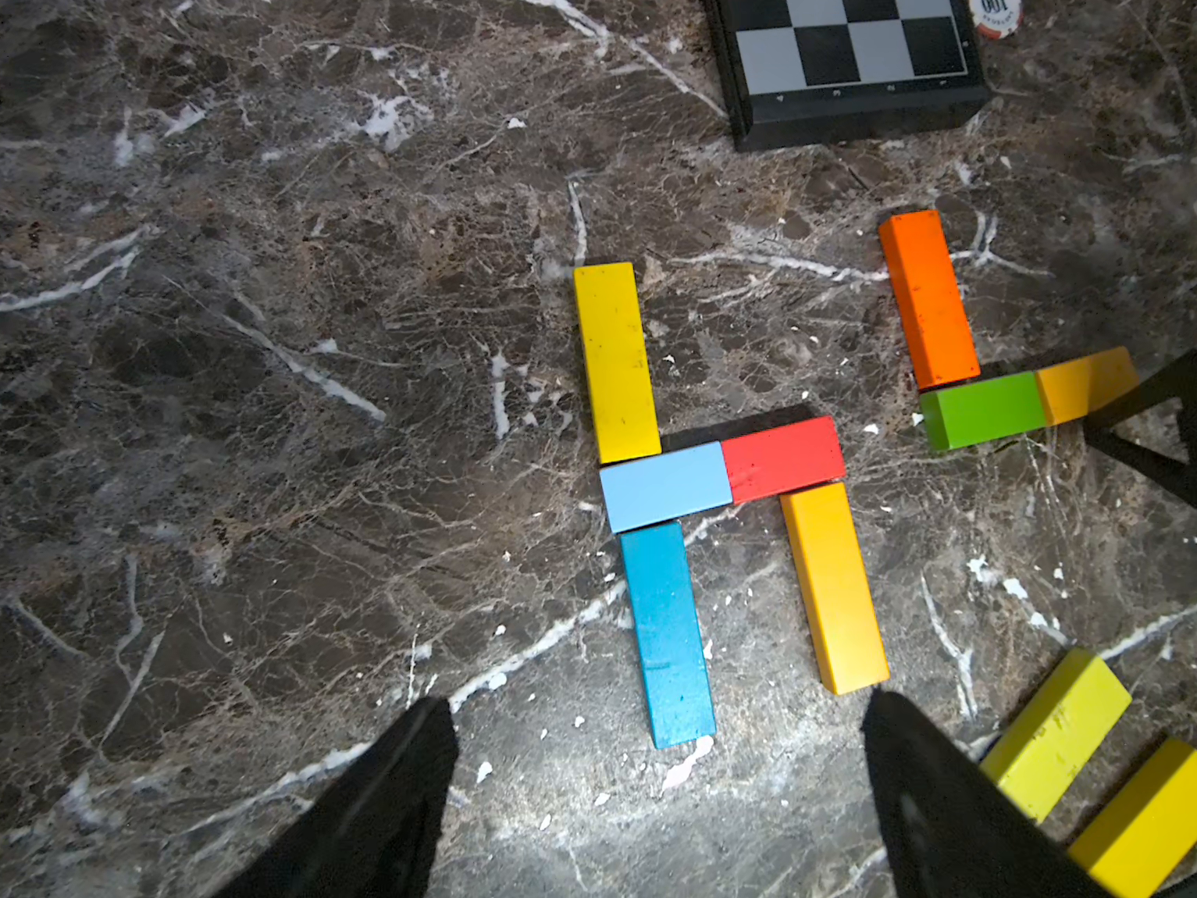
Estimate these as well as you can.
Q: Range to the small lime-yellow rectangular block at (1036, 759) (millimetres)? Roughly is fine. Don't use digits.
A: Two hundred fifty-eight millimetres.
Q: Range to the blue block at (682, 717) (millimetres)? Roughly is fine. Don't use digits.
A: Two hundred thirty-six millimetres.
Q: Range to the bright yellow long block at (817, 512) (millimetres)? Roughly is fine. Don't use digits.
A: Two hundred fifty-seven millimetres.
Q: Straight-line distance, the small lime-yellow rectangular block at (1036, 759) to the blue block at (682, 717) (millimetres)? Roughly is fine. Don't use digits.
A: One hundred eighty millimetres.
